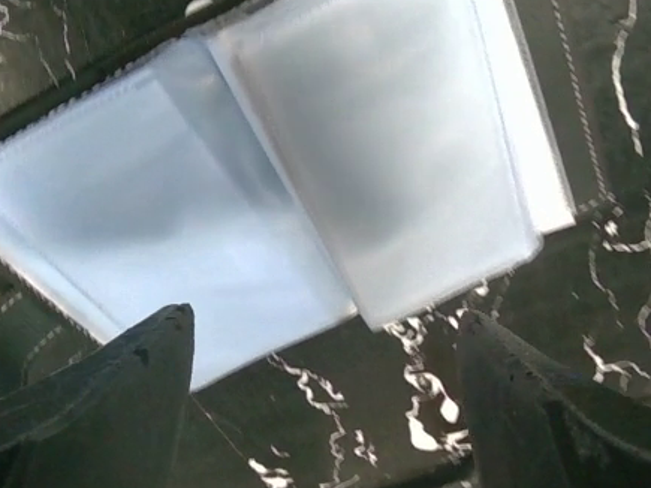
<question>How far away does pixel (92, 232) sit from the point where this was shot?</question>
<answer>About 16.6 cm</answer>
<question>Depth reading at pixel (148, 38)?</question>
<answer>About 14.3 cm</answer>
<question>Estimate how far from the lens pixel (279, 258) is.</question>
<answer>About 17.9 cm</answer>
<question>i need the depth for pixel (86, 416)</question>
<answer>About 8.8 cm</answer>
<question>depth of pixel (318, 282)</question>
<answer>About 18.6 cm</answer>
<question>How far away from the viewer does pixel (104, 195) sit?</question>
<answer>About 15.9 cm</answer>
<question>Guess how far pixel (253, 202) is from the lens.</question>
<answer>About 16.7 cm</answer>
